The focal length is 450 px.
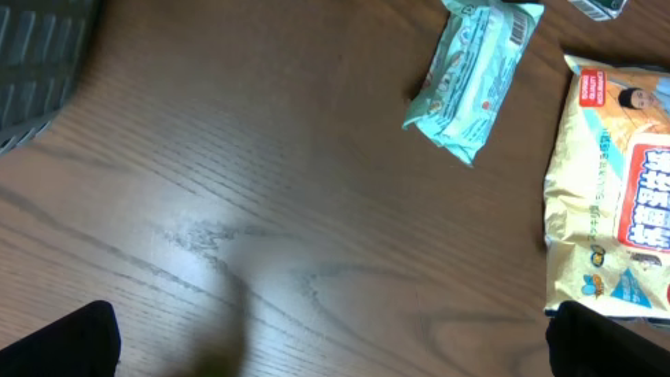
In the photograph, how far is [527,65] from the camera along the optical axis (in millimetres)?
344

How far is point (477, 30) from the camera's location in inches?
11.79

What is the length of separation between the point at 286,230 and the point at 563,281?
0.218m

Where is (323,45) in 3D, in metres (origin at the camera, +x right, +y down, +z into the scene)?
(-0.009, -0.106, 0.327)

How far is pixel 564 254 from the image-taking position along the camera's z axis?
1.142 ft

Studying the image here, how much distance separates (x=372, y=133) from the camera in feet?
1.141

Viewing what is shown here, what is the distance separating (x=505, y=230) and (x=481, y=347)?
11.2 cm

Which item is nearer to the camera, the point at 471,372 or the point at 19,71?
the point at 19,71

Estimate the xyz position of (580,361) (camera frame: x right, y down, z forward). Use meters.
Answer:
(0.045, 0.032, 0.083)

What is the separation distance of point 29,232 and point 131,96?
13.6 cm

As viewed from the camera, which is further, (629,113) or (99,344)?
(629,113)

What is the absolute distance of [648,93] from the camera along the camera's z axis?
0.320 meters

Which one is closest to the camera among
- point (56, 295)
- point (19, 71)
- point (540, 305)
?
point (19, 71)

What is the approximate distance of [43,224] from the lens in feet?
1.127

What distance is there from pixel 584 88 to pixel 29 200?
0.429 metres

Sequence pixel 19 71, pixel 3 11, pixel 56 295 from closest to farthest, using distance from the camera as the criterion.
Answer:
pixel 3 11 < pixel 19 71 < pixel 56 295

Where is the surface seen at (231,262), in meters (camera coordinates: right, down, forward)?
(-0.085, 0.060, 0.365)

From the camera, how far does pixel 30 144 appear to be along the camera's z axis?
32.7 cm

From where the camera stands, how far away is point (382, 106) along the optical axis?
343mm

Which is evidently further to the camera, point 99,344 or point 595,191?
point 595,191

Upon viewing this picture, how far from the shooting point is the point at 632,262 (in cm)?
33.9

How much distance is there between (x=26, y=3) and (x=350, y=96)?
0.688ft
